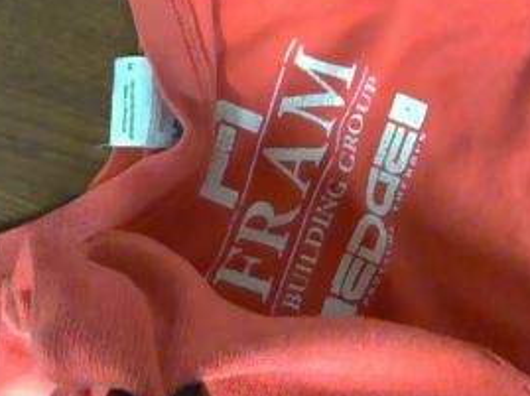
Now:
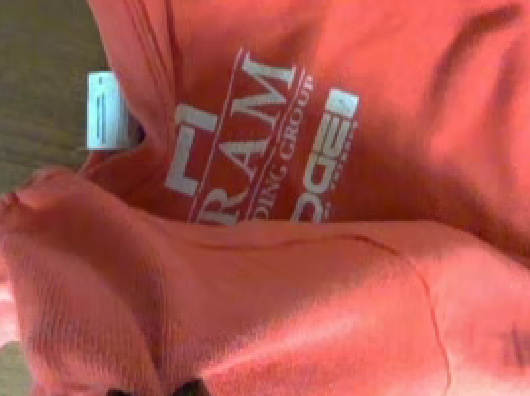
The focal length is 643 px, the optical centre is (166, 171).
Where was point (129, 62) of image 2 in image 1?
[164, 46]
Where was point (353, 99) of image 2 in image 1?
[422, 107]
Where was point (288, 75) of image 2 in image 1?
[348, 74]
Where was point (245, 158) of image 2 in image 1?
[294, 168]
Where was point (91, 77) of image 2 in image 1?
[119, 62]
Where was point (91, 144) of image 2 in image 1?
[116, 140]
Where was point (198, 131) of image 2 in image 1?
[239, 131]
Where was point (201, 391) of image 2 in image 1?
on the gripper
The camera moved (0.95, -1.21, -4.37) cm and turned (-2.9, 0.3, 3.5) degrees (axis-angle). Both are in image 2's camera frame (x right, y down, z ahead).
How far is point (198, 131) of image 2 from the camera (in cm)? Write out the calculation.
In image 1: (239, 131)
Lens distortion: small
With the camera's turn undone = (239, 131) rotated by (2.9, -0.3, -3.5) degrees = (232, 94)
Shift in y = 94 - 131 = -37 px
Pixels from centre = 94 - 171 = -77 px
Depth = (focal length * move down - pixels from centre * move ahead) / shift = (643 * (-1.21) - (-77) * (-4.37)) / (-37) = (-778.03 - 336.49) / (-37) = -1114.52 / (-37) = 30.1 cm
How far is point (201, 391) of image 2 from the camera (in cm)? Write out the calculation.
In image 1: it moves with the camera, so can't triangulate
Estimated depth: about 8.2 cm
